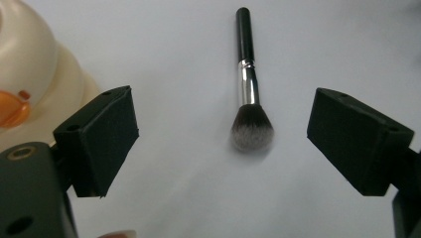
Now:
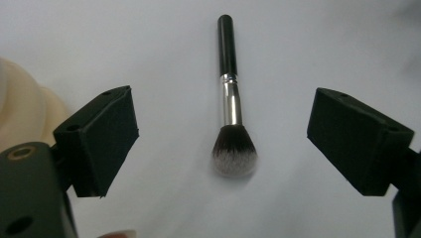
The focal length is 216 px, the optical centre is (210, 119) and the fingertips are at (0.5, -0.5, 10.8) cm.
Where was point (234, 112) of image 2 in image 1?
[252, 93]
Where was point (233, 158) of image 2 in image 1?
[252, 132]
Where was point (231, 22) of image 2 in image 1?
[249, 14]
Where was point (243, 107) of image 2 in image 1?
[260, 90]
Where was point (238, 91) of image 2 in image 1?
[256, 75]
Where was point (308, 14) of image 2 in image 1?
[322, 9]
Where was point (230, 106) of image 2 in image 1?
[249, 88]
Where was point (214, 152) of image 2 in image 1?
[234, 127]
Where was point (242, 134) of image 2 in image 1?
[260, 112]
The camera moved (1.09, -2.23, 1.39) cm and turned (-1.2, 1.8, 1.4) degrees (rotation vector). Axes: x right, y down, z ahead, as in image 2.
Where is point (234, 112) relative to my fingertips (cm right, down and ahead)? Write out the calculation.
Same point in image 1: (252, 93)
Lens distortion: small
With the camera's turn undone = (252, 93) rotated by (1.2, -1.8, -1.4) degrees = (244, 88)
Parallax in y = 88 − 112 = -24 px
Pixels from centre = 88 − 119 = -31 px
Depth = (focal length × move down − pixels from centre × move ahead) / parallax = (216 × (-2.23) − (-31) × 1.39) / (-24) = (-481.68 − (-43.09)) / (-24) = -438.59 / (-24) = 18.3 cm
Right of the camera = (x − centre x) × depth / focal length = (234 − 210) × 18.3 / 216 = 2.0 cm
Down from the camera = (y − centre y) × depth / focal length = (112 − 119) × 18.3 / 216 = -0.6 cm
From the fingertips = (right, down, depth) − fingertips = (2.0, -0.6, 18.3) − (0.5, -0.5, 10.8) = (1.5, -0.1, 7.5) cm
Would closing now pinch that exact spot? no
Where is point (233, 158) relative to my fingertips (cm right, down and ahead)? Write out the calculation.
Same point in image 1: (252, 132)
Lens distortion: small
With the camera's turn undone = (252, 132) rotated by (1.2, -1.8, -1.4) degrees = (245, 126)
Parallax in y = 126 − 158 = -32 px
Pixels from centre = 126 − 119 = 7 px
Depth = (focal length × move down − pixels from centre × move ahead) / parallax = (216 × (-2.23) − 7 × 1.39) / (-32) = (-481.68 − 9.73) / (-32) = -491.41 / (-32) = 15.4 cm
Right of the camera = (x − centre x) × depth / focal length = (233 − 210) × 15.4 / 216 = 1.6 cm
Down from the camera = (y − centre y) × depth / focal length = (158 − 119) × 15.4 / 216 = 2.8 cm
From the fingertips = (right, down, depth) − fingertips = (1.6, 2.8, 15.4) − (0.5, -0.5, 10.8) = (1.1, 3.3, 4.6) cm
Would closing now pinch that exact spot? no
